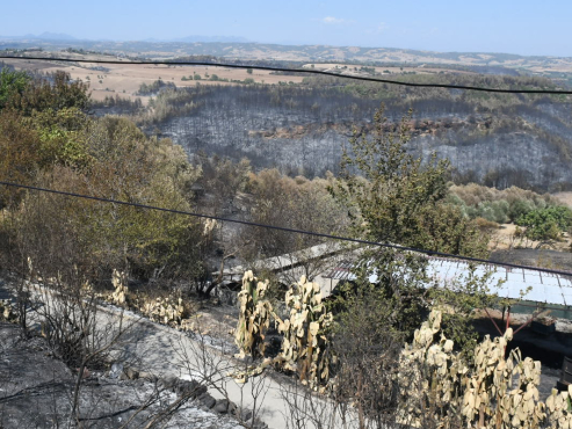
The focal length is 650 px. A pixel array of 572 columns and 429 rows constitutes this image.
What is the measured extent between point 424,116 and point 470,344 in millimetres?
58793

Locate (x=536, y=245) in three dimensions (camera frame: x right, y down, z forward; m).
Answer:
(12.30, 1.50, 32.88)

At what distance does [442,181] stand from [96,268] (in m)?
9.00

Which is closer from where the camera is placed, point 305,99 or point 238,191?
point 238,191

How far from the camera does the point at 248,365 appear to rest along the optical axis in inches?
453

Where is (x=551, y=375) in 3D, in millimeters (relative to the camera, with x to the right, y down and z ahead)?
(6206, 3758, 15763)

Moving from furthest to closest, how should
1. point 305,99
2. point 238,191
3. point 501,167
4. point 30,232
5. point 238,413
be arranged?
point 305,99 → point 501,167 → point 238,191 → point 30,232 → point 238,413

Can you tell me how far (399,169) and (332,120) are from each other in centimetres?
5511

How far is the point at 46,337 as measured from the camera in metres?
10.9

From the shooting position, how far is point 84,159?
82.6 feet

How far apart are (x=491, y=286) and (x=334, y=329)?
4219 mm

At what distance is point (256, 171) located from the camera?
165ft

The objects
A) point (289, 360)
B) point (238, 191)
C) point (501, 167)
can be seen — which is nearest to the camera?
point (289, 360)

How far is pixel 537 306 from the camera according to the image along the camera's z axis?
48.9 ft

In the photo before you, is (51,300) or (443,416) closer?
(443,416)

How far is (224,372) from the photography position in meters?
11.3

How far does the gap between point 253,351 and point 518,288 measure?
6.54m

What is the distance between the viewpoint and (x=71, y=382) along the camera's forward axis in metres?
10.1

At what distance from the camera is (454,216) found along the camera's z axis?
51.8ft

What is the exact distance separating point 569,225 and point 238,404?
97.3 feet

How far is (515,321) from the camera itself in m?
19.6

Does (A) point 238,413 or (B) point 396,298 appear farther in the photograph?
(B) point 396,298

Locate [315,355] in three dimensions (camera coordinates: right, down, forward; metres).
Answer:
(0.50, 2.46, 11.50)
